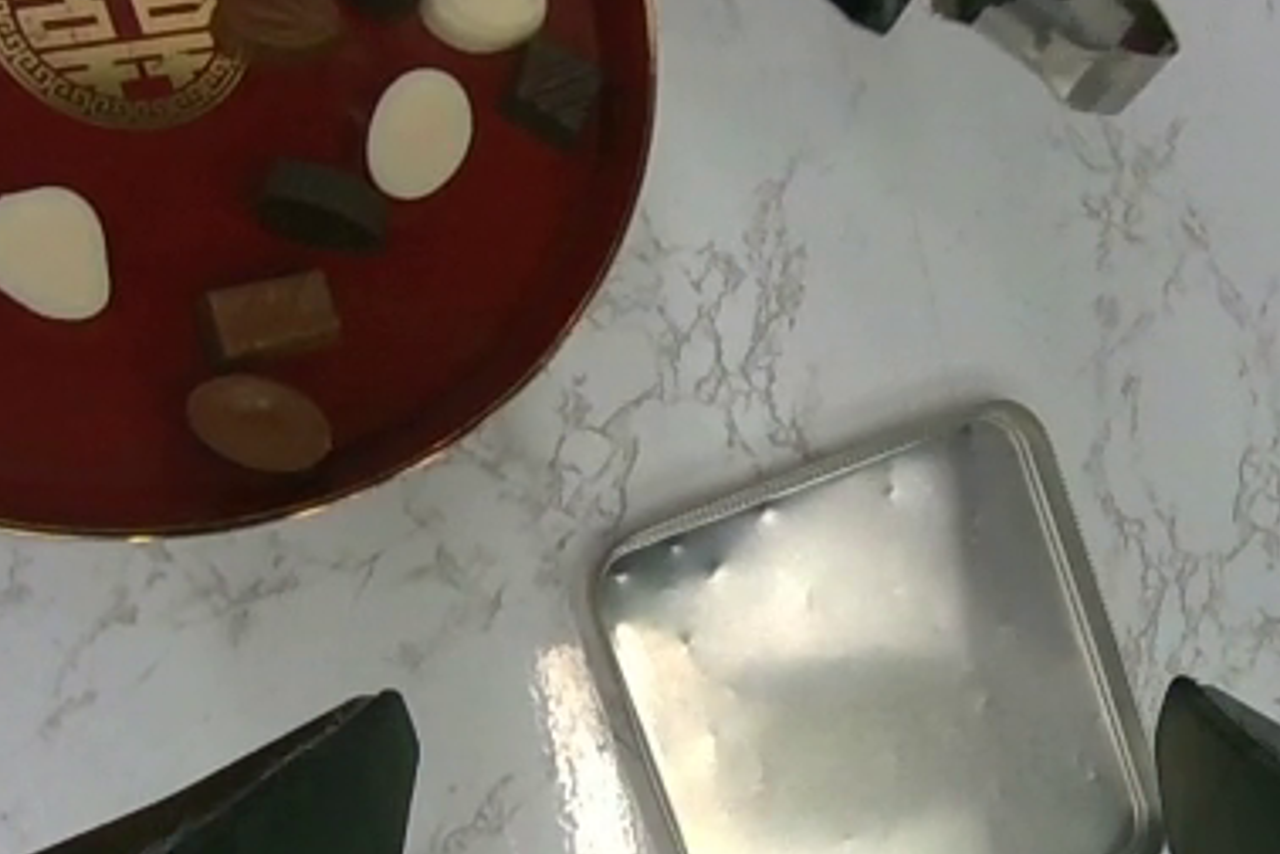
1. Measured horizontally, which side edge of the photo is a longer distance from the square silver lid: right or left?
left
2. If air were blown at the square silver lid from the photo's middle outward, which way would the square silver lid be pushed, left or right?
right
